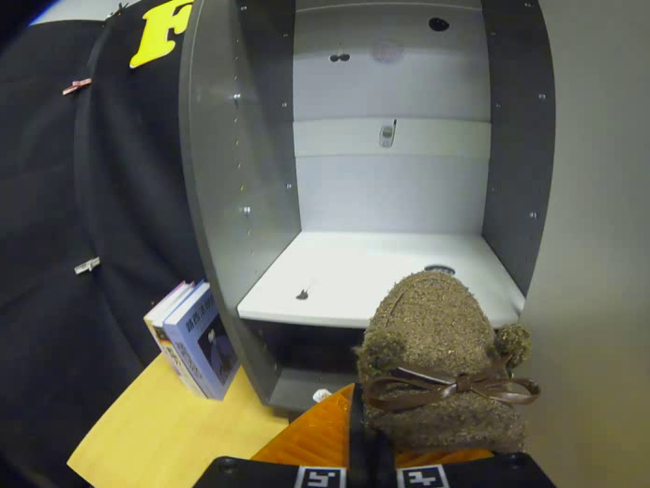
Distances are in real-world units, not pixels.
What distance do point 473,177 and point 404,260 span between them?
216 mm

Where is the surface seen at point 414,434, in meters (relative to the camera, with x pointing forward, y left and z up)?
(0.083, -0.028, -0.075)

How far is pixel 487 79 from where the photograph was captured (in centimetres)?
38.8

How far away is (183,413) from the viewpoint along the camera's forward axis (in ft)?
1.57

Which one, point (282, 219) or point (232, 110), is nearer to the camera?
point (232, 110)

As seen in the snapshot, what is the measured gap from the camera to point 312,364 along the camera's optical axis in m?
0.46

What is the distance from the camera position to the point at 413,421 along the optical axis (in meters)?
0.09

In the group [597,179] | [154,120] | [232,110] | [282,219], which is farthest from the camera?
[154,120]

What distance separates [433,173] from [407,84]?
0.18 meters

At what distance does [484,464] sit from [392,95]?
1.737 ft

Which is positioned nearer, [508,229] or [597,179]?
[597,179]

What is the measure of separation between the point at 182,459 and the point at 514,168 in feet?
2.44

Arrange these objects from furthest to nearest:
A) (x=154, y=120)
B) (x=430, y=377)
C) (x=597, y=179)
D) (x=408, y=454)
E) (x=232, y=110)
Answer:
(x=154, y=120) > (x=232, y=110) > (x=597, y=179) > (x=430, y=377) > (x=408, y=454)

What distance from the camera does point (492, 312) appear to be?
285mm

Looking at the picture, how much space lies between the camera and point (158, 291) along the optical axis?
764 millimetres

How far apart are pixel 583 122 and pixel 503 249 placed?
271 millimetres

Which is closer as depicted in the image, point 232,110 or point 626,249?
point 626,249

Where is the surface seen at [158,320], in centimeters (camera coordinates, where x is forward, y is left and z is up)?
(44.0, 27.9, -13.6)

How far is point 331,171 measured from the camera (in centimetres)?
51.7

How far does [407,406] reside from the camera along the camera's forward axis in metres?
0.10

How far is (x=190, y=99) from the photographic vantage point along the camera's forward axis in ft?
0.75

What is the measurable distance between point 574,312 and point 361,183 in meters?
0.41

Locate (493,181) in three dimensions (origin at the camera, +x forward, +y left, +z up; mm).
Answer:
(423, -261, 118)
